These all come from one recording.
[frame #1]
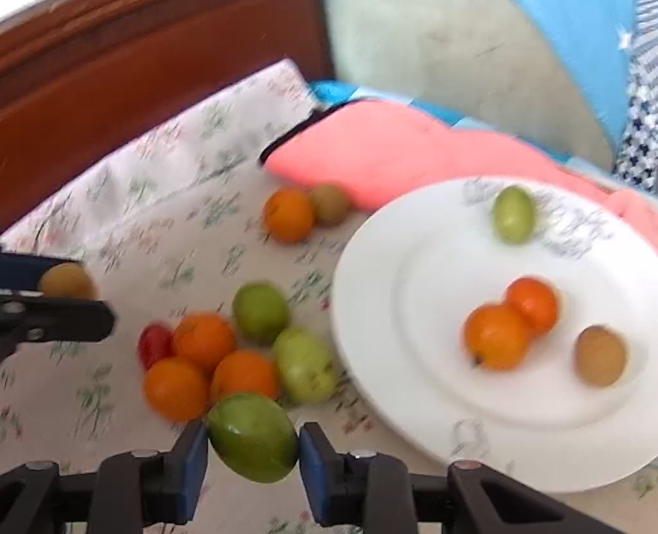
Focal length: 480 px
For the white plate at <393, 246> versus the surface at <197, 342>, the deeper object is the white plate at <393, 246>.
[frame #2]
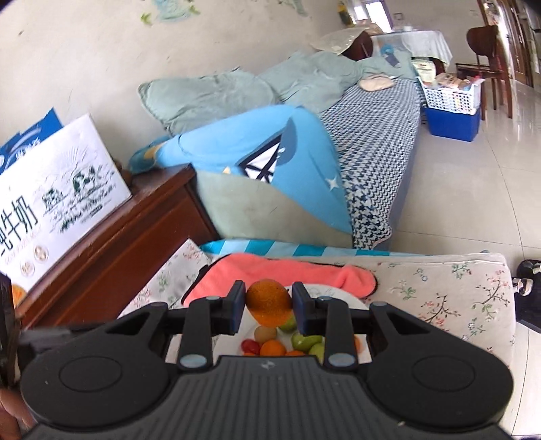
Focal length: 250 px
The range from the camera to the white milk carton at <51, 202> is 13.0 inches.
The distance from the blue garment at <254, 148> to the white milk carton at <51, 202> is 15.1 inches.
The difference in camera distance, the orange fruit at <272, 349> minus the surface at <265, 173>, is -5.5 inches.
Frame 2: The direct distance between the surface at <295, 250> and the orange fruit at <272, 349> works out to 8.7 inches.
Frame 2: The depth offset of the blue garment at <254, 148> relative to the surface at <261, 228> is -4.7 inches.
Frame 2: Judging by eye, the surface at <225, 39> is 38.5 inches from the camera.
